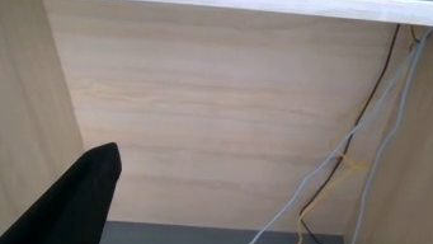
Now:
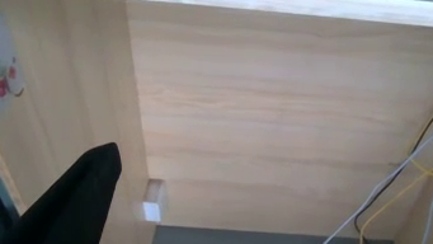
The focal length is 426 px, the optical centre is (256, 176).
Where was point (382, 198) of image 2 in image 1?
[325, 193]
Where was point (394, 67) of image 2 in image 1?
[315, 60]
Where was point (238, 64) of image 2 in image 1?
[161, 57]
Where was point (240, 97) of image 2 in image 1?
[168, 90]
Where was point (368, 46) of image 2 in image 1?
[287, 39]
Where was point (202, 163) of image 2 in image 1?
[141, 157]
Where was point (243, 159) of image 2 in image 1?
[181, 153]
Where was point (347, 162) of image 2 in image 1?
[284, 156]
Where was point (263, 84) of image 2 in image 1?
[189, 77]
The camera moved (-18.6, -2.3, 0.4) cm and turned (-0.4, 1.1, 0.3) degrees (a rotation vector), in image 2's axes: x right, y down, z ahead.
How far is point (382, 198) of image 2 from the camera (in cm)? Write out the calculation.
In image 1: (325, 193)
Lens distortion: small
With the camera's turn undone = (325, 193) rotated by (0.4, -1.1, -0.3) degrees = (317, 190)
Shift in x = 317 - 382 = -65 px
Pixels from centre = 317 - 256 = 61 px
Depth = (focal length · move right - pixels from centre · move ahead) / shift = (426 · (-18.6) - 61 · 0.4) / (-65) = (-7923.6 - 24.4) / (-65) = -7948 / (-65) = 122.3 cm
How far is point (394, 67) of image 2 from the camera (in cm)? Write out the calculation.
In image 1: (315, 60)
Lens distortion: small
With the camera's turn undone = (315, 60) rotated by (0.4, -1.1, -0.3) degrees = (306, 57)
Shift in x = 306 - 394 = -88 px
Pixels from centre = 306 - 256 = 50 px
Depth = (focal length · move right - pixels from centre · move ahead) / shift = (426 · (-18.6) - 50 · 0.4) / (-88) = (-7923.6 - 20) / (-88) = -7943.6 / (-88) = 90.3 cm
